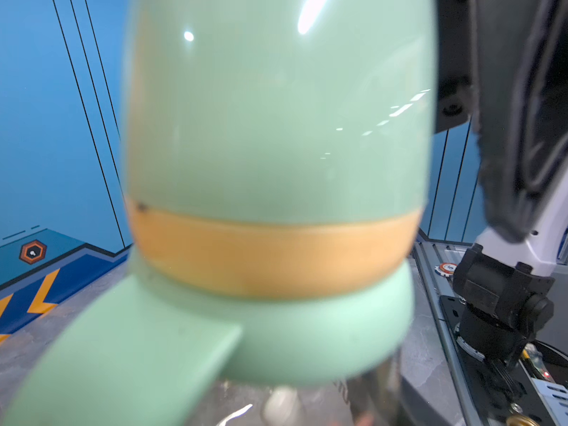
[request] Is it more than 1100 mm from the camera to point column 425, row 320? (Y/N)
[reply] N
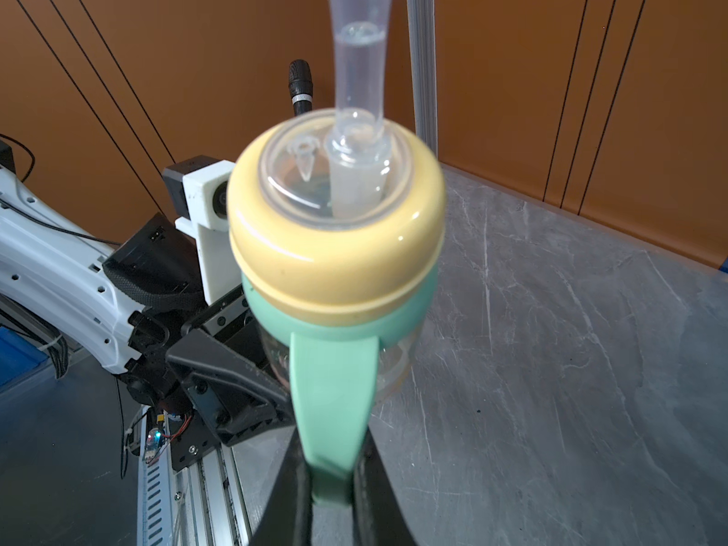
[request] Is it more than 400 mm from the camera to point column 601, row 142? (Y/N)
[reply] Y
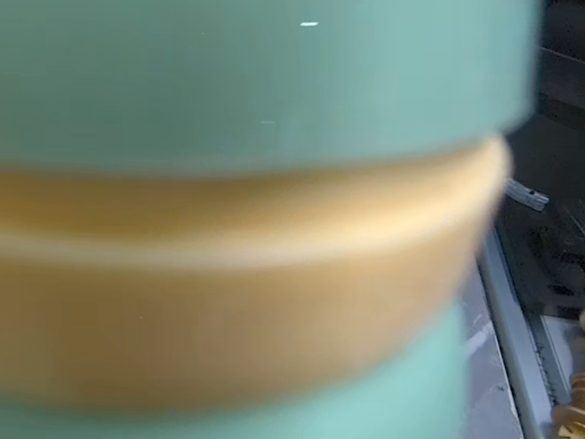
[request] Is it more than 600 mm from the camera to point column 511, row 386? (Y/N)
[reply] N
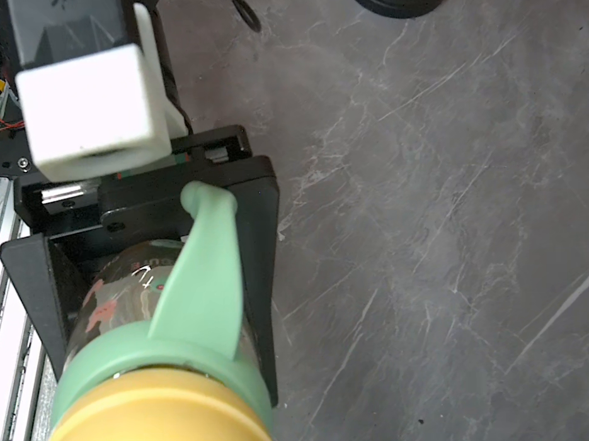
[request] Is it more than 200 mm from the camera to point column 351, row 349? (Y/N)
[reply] Y
